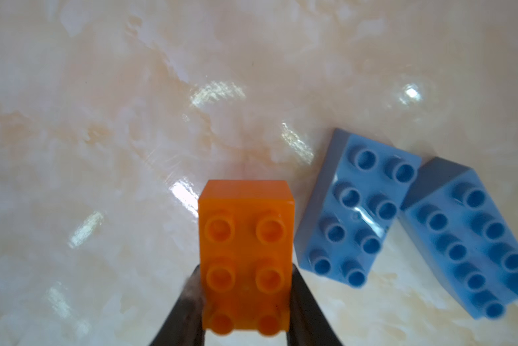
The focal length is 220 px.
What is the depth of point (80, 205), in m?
0.131
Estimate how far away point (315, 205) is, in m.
0.110
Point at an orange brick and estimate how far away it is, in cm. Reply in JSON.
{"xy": [242, 261], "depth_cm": 7.0}
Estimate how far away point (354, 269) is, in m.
0.103
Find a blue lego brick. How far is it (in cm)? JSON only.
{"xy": [368, 171], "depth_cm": 9.5}
